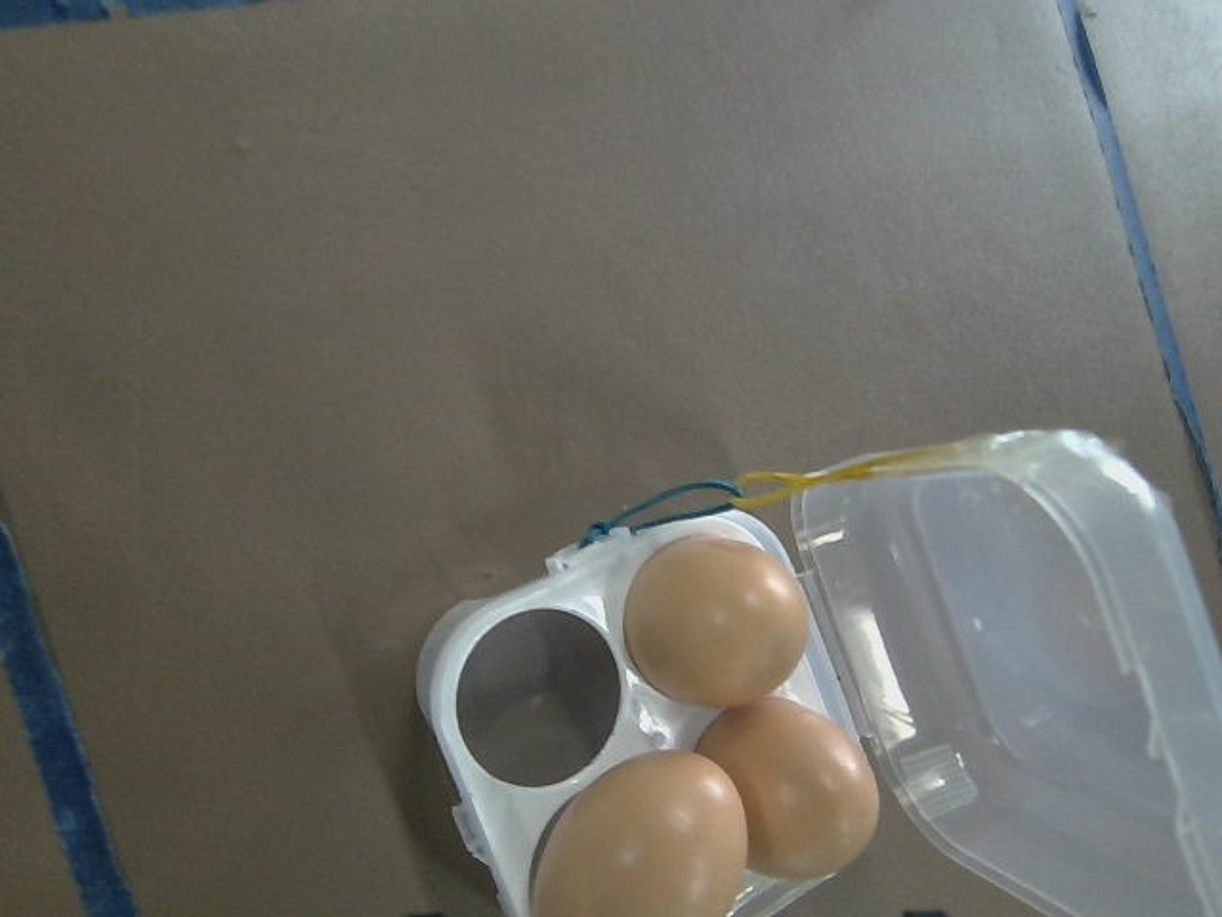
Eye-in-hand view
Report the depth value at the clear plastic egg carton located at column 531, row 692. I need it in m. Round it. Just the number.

0.24

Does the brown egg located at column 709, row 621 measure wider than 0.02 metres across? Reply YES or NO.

YES.

